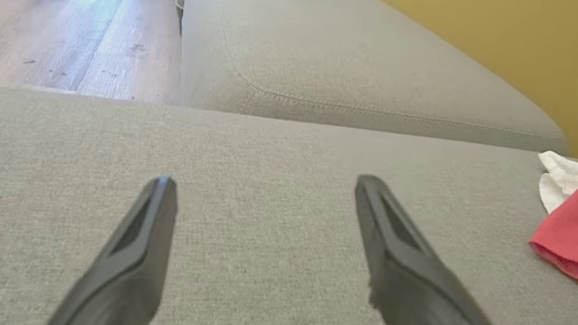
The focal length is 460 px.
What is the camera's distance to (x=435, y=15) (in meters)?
1.194

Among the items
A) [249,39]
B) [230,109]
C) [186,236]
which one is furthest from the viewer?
[249,39]

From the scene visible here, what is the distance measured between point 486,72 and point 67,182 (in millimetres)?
810

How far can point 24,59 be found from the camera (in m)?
1.209

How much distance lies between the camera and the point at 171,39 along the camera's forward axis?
1655 mm

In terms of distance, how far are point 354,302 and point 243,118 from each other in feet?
0.724

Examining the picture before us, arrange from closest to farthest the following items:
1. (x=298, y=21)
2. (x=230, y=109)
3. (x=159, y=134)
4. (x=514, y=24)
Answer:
(x=159, y=134) < (x=230, y=109) < (x=298, y=21) < (x=514, y=24)

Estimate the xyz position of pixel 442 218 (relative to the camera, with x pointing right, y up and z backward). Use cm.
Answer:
(9.9, -3.6, -30.1)

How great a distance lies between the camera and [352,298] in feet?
0.717

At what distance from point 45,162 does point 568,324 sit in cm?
29.6

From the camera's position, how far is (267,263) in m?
0.224

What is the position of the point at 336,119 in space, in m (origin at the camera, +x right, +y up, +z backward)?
(0.060, 0.055, -0.584)

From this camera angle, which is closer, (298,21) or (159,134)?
(159,134)

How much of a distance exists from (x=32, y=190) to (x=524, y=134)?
651 mm

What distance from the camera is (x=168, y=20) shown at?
1.857 meters

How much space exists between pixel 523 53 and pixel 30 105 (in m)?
0.867

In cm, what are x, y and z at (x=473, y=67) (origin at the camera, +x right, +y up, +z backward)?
(33.9, 17.5, -85.6)

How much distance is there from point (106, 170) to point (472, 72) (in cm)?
72.2

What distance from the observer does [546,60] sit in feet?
2.744

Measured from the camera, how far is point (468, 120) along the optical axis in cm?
64.5

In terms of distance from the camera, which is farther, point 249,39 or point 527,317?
point 249,39

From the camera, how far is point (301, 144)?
362 mm

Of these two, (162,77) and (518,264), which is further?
(162,77)
